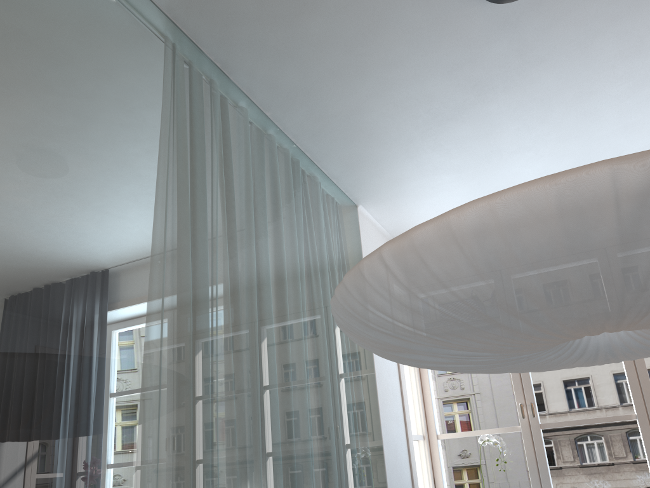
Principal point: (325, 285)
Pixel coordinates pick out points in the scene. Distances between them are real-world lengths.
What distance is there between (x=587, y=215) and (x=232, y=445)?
1328 millimetres

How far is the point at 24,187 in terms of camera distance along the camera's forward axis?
1313 millimetres

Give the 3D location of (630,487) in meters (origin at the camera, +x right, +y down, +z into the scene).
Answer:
(27.13, 17.84, 49.93)

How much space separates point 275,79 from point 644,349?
1.73 metres

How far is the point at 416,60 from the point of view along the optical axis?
235 centimetres

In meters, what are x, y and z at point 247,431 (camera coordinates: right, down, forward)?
(-0.27, 0.50, 1.94)

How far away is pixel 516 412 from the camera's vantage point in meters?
56.8

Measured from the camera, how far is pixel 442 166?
3.20 meters

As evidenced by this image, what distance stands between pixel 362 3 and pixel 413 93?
0.60m

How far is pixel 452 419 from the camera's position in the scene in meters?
60.2

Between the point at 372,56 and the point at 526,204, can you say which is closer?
the point at 526,204

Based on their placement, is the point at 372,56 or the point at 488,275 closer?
the point at 488,275

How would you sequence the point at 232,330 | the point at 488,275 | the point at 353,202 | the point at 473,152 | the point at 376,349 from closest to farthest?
the point at 488,275, the point at 376,349, the point at 232,330, the point at 473,152, the point at 353,202

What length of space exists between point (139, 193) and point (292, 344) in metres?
0.97

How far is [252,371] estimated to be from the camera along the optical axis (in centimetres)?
205

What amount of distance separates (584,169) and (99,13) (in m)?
1.48

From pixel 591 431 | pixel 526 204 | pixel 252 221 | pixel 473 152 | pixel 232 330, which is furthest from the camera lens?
pixel 591 431

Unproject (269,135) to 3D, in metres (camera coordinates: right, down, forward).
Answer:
(-0.26, -0.70, 2.60)

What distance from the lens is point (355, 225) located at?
347 cm

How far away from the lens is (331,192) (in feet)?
10.5

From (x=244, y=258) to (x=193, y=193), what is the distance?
0.34 meters

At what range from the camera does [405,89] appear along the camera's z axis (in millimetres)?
2520
